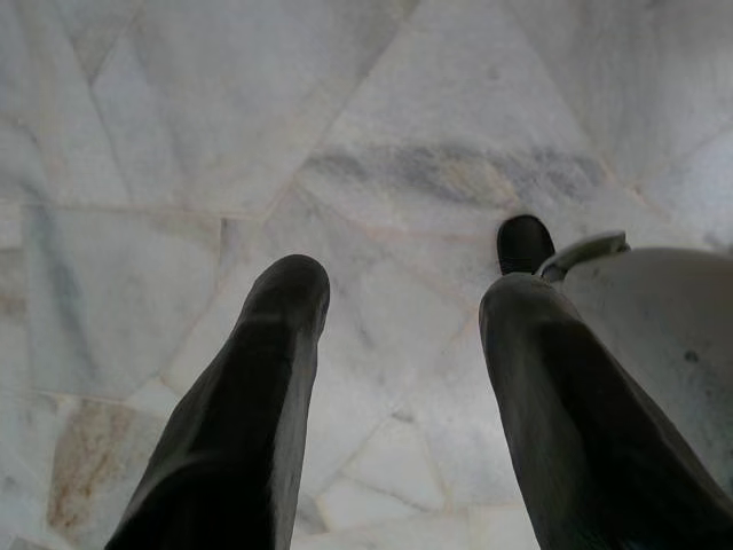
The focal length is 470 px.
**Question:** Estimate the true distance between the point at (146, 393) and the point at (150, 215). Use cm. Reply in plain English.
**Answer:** The distance from the point at (146, 393) to the point at (150, 215) is 28.6 cm.

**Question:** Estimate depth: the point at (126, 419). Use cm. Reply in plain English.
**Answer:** The depth of the point at (126, 419) is 77.5 cm.

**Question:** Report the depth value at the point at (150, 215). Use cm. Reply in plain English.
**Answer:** From the lens, the point at (150, 215) is about 70.2 cm away.

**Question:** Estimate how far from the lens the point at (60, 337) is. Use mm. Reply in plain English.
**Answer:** From where the picture was taken, the point at (60, 337) is about 772 mm away.

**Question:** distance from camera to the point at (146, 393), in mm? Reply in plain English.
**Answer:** The distance between the lens and the point at (146, 393) is 758 mm.

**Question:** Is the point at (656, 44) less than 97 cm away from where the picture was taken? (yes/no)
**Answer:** yes

